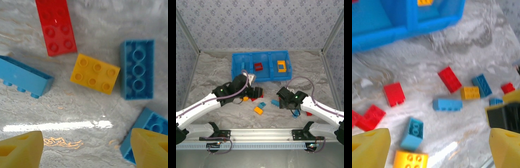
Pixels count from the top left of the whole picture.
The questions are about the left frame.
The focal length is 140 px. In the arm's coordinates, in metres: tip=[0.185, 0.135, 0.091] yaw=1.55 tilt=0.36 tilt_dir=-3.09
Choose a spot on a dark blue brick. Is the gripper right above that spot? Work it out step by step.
Dark blue brick: pixel (137, 68)
Going straight down, the gripper lands at: (88, 107)
Offset right in the image ≈ 0.055 m
Offset up in the image ≈ 0.046 m
Image right, in the arm's axes = (cos(yaw), sin(yaw)) = (cos(1.55), sin(1.55)) = (0.021, 1.000)
Image up, in the arm's axes = (-sin(yaw), cos(yaw)) = (-1.000, 0.021)
Move = offset right × image right + offset up × image up = 0.055 × (0.021, 1.000) + 0.046 × (-1.000, 0.021) = (-0.045, 0.056) m
Target = tip + move = (0.185, 0.135) + (-0.045, 0.056) = (0.140, 0.191) m
Distance to move = √((-0.045)² + 0.056²) = 0.072 m
Lined up (within 0.02 m)? 0.072 ≥ 0.02, so no
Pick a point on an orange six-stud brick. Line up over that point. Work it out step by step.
Orange six-stud brick: pixel (95, 73)
Going straight down, the gripper lands at: (88, 107)
Offset right in the image ≈ 0.008 m
Offset up in the image ≈ 0.042 m
Image right, in the arm's axes = (cos(yaw), sin(yaw)) = (cos(1.55), sin(1.55)) = (0.021, 1.000)
Image up, in the arm's axes = (-sin(yaw), cos(yaw)) = (-1.000, 0.021)
Move = offset right × image right + offset up × image up = 0.008 × (0.021, 1.000) + 0.042 × (-1.000, 0.021) = (-0.042, 0.009) m
Target = tip + move = (0.185, 0.135) + (-0.042, 0.009) = (0.143, 0.144) m
Distance to move = √((-0.042)² + 0.009²) = 0.043 m
Already lined up (within 0.02 m)? 0.043 ≥ 0.02, so no
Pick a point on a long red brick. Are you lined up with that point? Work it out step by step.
Long red brick: pixel (56, 27)
Going straight down, the gripper lands at: (88, 107)
Offset right in the image ≈ -0.032 m
Offset up in the image ≈ 0.090 m
Image right, in the arm's axes = (cos(yaw), sin(yaw)) = (cos(1.55), sin(1.55)) = (0.021, 1.000)
Image up, in the arm's axes = (-sin(yaw), cos(yaw)) = (-1.000, 0.021)
Move = offset right × image right + offset up × image up = -0.032 × (0.021, 1.000) + 0.090 × (-1.000, 0.021) = (-0.091, -0.030) m
Target = tip + move = (0.185, 0.135) + (-0.091, -0.030) = (0.094, 0.105) m
Distance to move = √((-0.091)² + (-0.030)²) = 0.096 m
Lined up (within 0.02 m)? 0.096 ≥ 0.02, so no
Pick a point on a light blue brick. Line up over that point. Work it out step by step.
Light blue brick: pixel (18, 75)
Going straight down, the gripper lands at: (88, 107)
Offset right in the image ≈ -0.069 m
Offset up in the image ≈ 0.041 m
Image right, in the arm's axes = (cos(yaw), sin(yaw)) = (cos(1.55), sin(1.55)) = (0.021, 1.000)
Image up, in the arm's axes = (-sin(yaw), cos(yaw)) = (-1.000, 0.021)
Move = offset right × image right + offset up × image up = -0.069 × (0.021, 1.000) + 0.041 × (-1.000, 0.021) = (-0.042, -0.068) m
Target = tip + move = (0.185, 0.135) + (-0.042, -0.068) = (0.143, 0.067) m
Distance to move = √((-0.042)² + (-0.068)²) = 0.080 m
Already lined up (within 0.02 m)? 0.080 ≥ 0.02, so no
